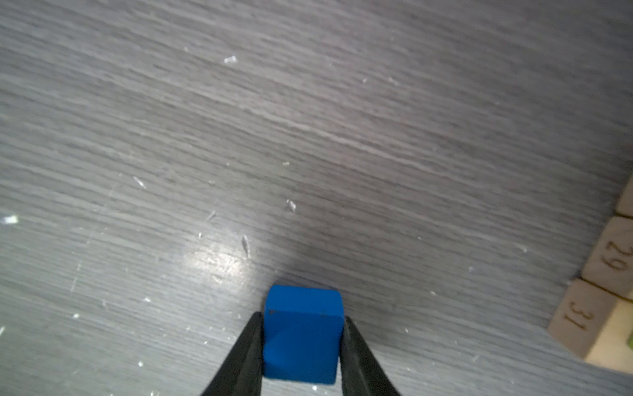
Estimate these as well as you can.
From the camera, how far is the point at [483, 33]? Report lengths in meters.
0.072 m.

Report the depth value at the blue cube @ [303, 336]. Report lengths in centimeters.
8.1 cm.

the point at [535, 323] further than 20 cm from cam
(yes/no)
No.

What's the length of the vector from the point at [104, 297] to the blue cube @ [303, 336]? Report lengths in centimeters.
9.2 cm.

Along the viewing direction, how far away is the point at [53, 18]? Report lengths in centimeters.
7.7 cm.

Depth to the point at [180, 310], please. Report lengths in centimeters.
9.9 cm.

